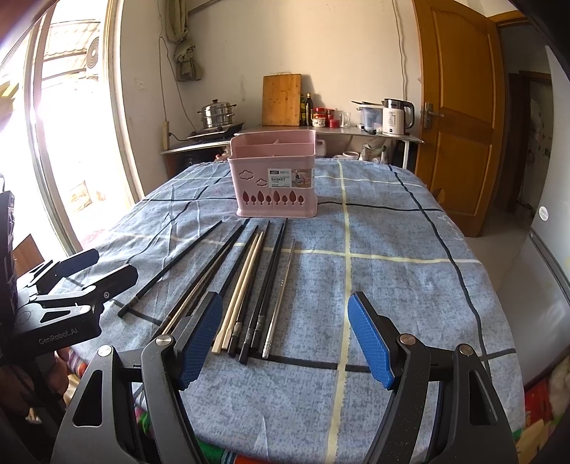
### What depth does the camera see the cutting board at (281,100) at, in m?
1.459 m

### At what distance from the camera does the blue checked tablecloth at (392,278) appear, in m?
0.244 m

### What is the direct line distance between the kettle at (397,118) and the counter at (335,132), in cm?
40.6 cm

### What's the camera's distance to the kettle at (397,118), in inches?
40.3 in

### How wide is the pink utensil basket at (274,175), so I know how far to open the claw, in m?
0.140 m

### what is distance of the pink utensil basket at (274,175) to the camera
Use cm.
35.0 cm

